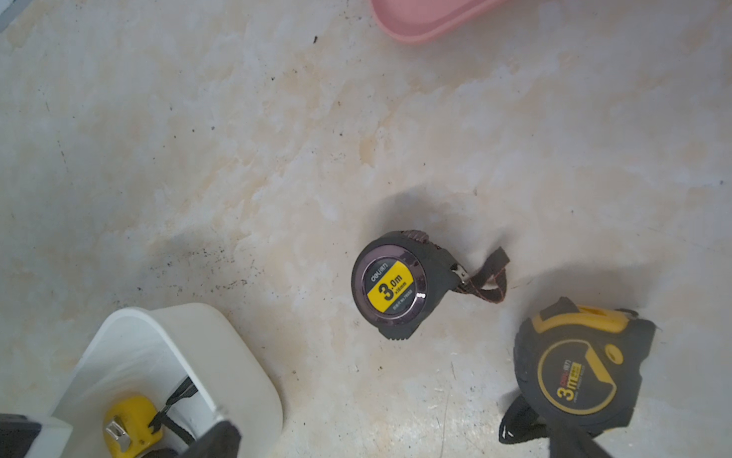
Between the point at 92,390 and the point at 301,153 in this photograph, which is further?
the point at 92,390

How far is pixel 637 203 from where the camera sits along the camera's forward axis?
177mm

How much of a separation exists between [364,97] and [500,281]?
150 mm

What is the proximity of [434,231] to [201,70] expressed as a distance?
0.240 meters

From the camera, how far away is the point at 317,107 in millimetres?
260

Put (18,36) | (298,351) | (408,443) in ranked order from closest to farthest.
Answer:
(408,443)
(298,351)
(18,36)

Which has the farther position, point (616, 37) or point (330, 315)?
point (330, 315)

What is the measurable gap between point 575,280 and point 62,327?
0.538 meters

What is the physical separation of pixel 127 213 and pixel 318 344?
24.0cm

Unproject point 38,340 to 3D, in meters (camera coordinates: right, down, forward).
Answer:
(-0.399, 0.128, 0.447)

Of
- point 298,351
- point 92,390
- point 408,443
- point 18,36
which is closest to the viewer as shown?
point 408,443

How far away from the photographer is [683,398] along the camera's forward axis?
17.2 centimetres

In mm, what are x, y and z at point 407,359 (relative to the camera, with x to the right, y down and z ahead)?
(31, 90, 243)

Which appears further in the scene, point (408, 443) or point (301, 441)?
point (301, 441)

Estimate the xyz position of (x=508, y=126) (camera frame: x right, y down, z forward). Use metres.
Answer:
(0.090, -0.059, 0.203)

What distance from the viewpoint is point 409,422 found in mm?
245

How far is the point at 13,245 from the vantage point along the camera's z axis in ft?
1.478

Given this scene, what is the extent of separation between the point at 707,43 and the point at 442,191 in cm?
15.4

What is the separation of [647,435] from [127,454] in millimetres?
437

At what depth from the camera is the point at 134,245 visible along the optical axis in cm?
35.9

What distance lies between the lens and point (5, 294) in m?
0.469

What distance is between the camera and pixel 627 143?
177mm

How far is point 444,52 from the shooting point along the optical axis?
21.7 centimetres
